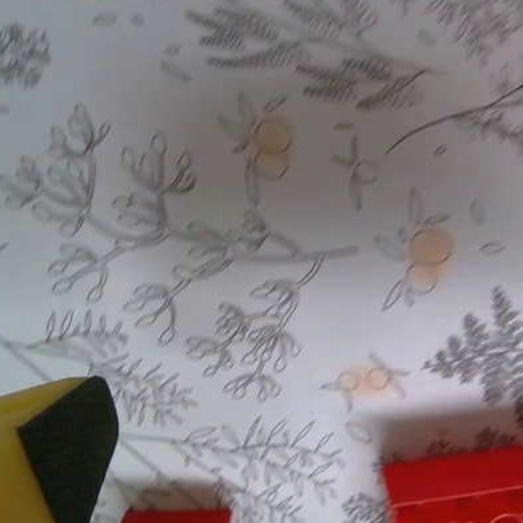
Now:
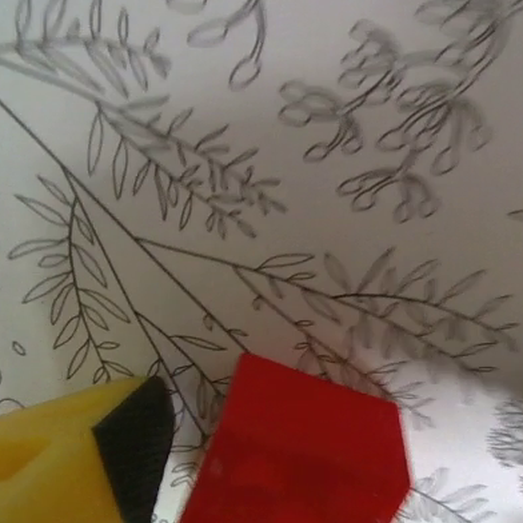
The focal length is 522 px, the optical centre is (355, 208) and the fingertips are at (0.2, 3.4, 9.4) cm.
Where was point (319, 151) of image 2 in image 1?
[211, 370]
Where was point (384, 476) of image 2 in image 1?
out of view
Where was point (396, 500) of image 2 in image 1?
out of view
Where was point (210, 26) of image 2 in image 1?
[146, 316]
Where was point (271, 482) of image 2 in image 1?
out of view
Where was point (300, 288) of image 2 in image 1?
[211, 449]
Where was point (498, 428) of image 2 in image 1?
[347, 520]
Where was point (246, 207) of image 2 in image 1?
[174, 406]
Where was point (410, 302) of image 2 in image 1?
[275, 447]
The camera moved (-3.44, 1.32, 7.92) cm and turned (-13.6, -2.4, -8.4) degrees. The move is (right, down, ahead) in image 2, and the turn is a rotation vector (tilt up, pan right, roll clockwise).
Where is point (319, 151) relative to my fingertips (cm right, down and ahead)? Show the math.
Match in image 1: (211, 370)
Lens distortion: small
Without the rotation = (211, 370) rotated by (13.6, 2.4, 8.4) degrees = (227, 221)
Shift in x = 227 - 319 = -92 px
Pixels from centre = 227 - 355 = -128 px
Depth = (focal length * move right - pixels from centre * move ahead) / shift = (522 * (-3.44) - (-128) * 7.92) / (-92) = (-1795.68 - (-1013.76)) / (-92) = -781.92 / (-92) = 8.5 cm
Right of the camera = (x - centre x) * depth / focal length = (319 - 355) * 8.5 / 522 = -0.6 cm
Down from the camera = (y - centre y) * depth / focal length = (151 - 208) * 8.5 / 522 = -0.9 cm
Offset = (right, down, depth) - fingertips = (-0.6, -0.9, 8.5) - (0.2, 3.4, 9.4) = (-0.8, -4.3, -0.9) cm
Between the fingers? no
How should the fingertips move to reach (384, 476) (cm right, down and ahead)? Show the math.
Match in image 1: out of view, so can't triangulate
Estimated depth: about 8.2 cm
Right of the camera = (x - centre x) * depth / focal length = (384 - 355) * 8.2 / 522 = 0.5 cm
Down from the camera = (y - centre y) * depth / focal length = (476 - 208) * 8.2 / 522 = 4.2 cm
Offset = (right, down, depth) - fingertips = (0.5, 4.2, 8.2) - (0.2, 3.4, 9.4) = (0.3, 0.8, -1.2) cm
Between the fingers? yes
